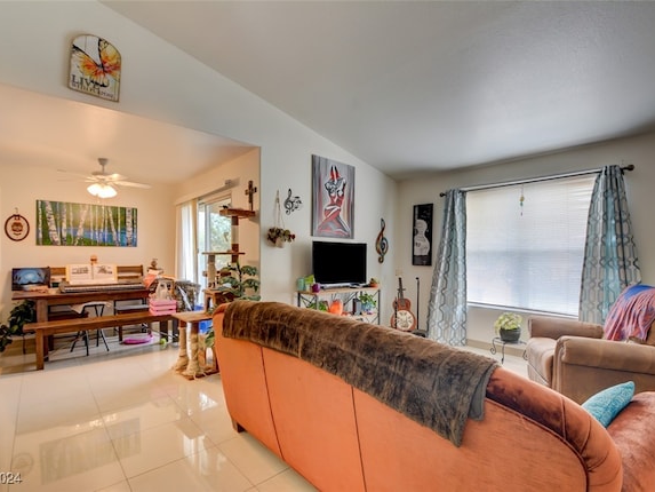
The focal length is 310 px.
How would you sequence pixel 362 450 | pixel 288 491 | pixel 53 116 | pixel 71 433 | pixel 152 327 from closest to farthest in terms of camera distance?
pixel 362 450 → pixel 288 491 → pixel 71 433 → pixel 53 116 → pixel 152 327

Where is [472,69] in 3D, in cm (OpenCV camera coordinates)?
(114, -139, 247)

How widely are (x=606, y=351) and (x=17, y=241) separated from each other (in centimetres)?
622

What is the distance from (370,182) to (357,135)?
0.97m

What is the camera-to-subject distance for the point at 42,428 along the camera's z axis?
81.1 inches

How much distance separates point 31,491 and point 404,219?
4.63 metres

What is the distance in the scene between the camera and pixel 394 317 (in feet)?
14.3

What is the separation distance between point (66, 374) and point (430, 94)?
14.2 ft

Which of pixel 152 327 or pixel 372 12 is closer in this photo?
pixel 372 12

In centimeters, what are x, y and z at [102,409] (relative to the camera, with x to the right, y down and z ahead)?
(-172, 124, 235)

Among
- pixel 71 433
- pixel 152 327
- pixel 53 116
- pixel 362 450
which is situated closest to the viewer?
pixel 362 450

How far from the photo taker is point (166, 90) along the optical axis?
2.79 meters

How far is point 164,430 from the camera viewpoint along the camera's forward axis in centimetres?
207

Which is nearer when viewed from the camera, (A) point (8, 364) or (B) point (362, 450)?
(B) point (362, 450)

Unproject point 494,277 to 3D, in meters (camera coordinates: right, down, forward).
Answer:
(2.14, 0.40, 4.04)

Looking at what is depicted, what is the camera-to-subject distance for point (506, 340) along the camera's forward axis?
351cm

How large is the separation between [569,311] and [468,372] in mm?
3464

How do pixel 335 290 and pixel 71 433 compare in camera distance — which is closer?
pixel 71 433

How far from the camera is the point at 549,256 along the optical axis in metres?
3.60

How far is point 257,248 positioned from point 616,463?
311 centimetres

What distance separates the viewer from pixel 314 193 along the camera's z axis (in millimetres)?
3853

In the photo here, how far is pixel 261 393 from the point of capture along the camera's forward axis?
5.52ft

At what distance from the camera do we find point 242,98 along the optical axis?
3277 millimetres
